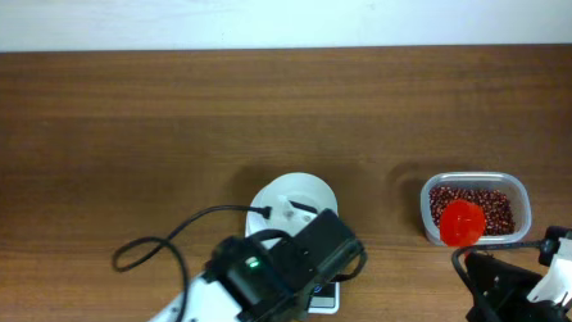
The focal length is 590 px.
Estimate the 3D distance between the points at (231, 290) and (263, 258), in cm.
4.1
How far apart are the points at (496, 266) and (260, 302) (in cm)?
30.2
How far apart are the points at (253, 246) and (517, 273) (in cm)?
29.3
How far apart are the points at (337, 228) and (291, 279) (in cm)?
7.7
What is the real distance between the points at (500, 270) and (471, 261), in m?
0.055
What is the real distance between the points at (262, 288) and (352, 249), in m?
0.121
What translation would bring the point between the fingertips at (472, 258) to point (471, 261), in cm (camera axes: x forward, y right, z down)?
-0.5, -0.4, 0.3
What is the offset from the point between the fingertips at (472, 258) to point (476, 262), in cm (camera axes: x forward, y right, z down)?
-1.4, -0.1, 0.4
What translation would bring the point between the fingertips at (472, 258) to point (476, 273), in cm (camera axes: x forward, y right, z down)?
-1.7, -0.2, 1.7
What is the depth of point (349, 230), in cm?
54.0
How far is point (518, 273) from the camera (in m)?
0.605
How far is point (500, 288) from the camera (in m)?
0.581
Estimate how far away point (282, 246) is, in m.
0.549
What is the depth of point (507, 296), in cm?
57.5
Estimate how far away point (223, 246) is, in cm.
51.2
